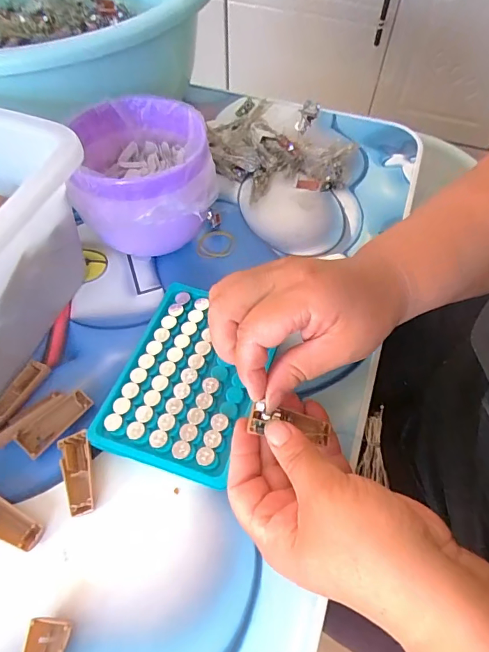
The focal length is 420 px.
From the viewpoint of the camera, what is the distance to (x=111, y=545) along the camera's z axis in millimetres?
247

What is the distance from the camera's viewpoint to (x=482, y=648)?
0.156 m

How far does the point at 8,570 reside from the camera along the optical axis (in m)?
0.244

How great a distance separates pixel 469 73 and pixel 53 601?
3.932 ft

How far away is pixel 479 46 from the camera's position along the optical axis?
0.915m

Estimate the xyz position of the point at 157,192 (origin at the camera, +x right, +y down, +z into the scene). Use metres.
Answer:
(-0.060, -0.092, 0.295)

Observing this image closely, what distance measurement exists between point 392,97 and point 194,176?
3.064 feet

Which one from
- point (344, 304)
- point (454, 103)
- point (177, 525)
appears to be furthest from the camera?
point (454, 103)

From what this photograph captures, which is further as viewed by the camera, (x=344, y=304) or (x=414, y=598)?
(x=344, y=304)

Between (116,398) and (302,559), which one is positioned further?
(116,398)

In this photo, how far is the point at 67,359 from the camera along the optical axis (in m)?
0.315

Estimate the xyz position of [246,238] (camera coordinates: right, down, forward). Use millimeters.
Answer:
(2, -78, 380)

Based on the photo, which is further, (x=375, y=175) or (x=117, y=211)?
(x=375, y=175)

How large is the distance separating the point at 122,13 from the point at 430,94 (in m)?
0.802

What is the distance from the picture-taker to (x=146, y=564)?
0.242 metres

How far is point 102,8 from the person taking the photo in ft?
1.561

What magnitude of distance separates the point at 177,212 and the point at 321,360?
15.6 centimetres

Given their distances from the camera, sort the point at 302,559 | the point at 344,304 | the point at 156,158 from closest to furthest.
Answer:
the point at 302,559, the point at 344,304, the point at 156,158

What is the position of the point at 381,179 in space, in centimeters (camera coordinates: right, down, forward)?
(13.9, -14.9, 42.9)

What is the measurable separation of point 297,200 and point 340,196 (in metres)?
0.043

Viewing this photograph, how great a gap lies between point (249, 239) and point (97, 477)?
0.230 metres

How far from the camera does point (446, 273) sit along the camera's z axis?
275 millimetres

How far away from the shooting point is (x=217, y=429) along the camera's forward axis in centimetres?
26.3
